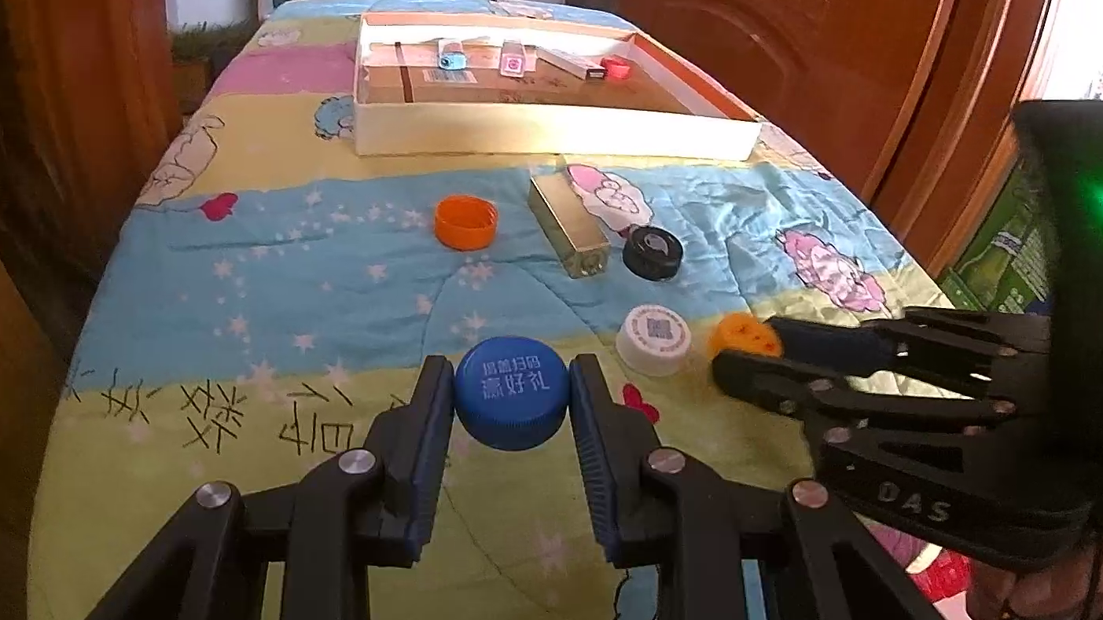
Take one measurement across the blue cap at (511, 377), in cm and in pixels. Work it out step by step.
Real span ≈ 2.9 cm
Endpoints: (511, 336), (511, 451)
Span in pixels = 451 − 336 = 115 px
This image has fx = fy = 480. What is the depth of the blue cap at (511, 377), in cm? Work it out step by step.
Distance = focal length × real span ÷ span in pixels = 480 × 2.9 ÷ 115 = 12.1 cm
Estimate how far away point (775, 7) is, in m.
0.671
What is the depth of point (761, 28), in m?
0.716
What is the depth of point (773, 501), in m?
0.065
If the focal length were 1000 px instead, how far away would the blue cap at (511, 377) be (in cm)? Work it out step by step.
Distance = focal length × real span ÷ span in pixels = 1000 × 2.9 ÷ 115 = 25.2 cm
